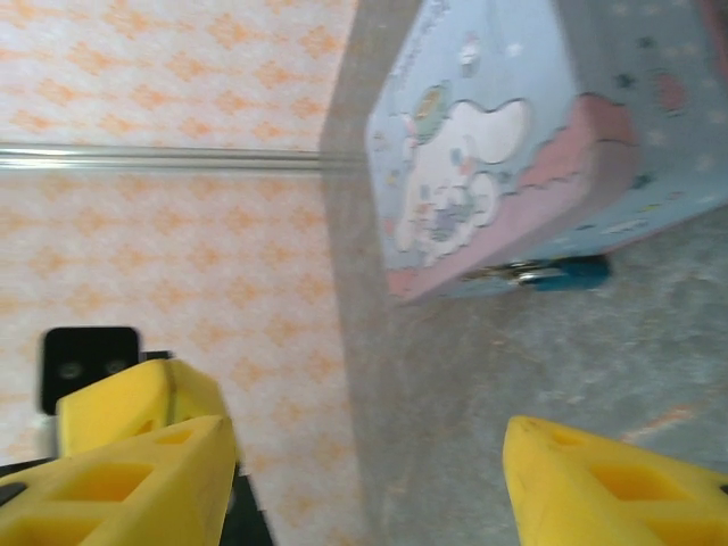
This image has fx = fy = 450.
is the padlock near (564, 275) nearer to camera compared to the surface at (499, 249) No.
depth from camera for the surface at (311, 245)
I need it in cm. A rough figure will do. 85 cm.
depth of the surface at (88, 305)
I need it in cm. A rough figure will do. 72 cm.
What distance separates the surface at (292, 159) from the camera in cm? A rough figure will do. 87 cm.
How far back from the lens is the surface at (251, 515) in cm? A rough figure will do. 18 cm.
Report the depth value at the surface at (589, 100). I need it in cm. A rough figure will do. 12 cm.
